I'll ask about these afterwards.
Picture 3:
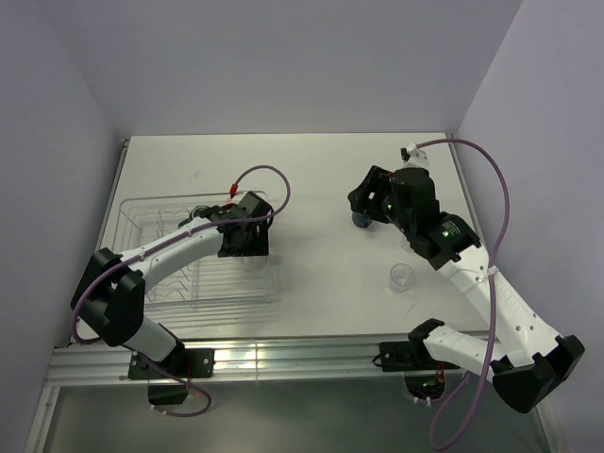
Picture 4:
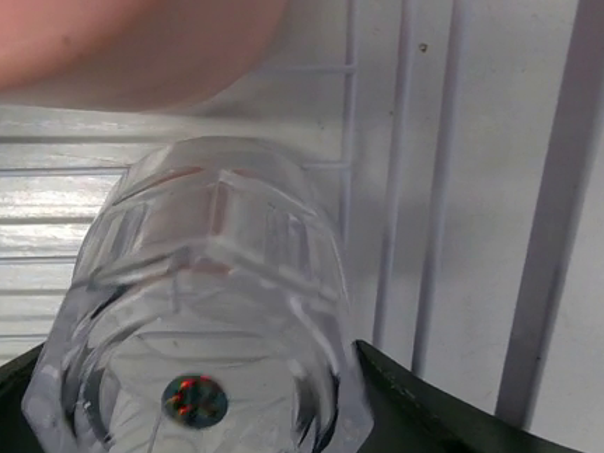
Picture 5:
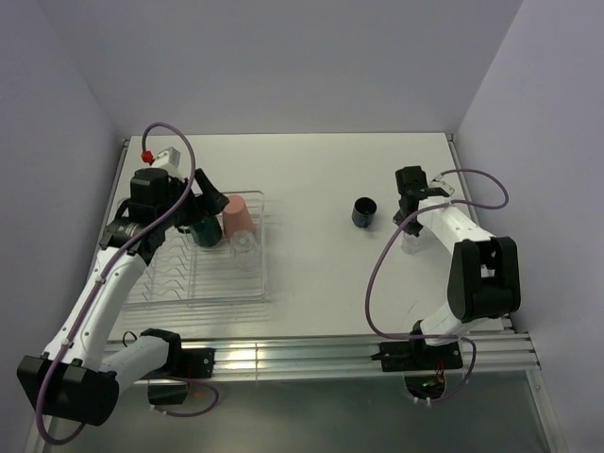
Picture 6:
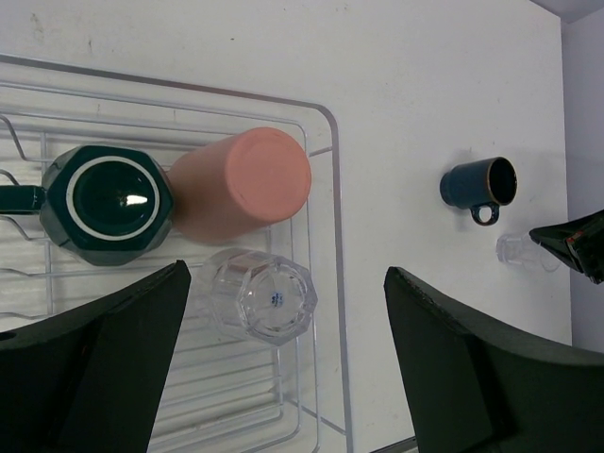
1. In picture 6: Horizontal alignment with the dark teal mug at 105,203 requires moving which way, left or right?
left
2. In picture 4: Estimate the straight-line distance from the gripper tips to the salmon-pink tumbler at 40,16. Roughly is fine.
approximately 11 cm
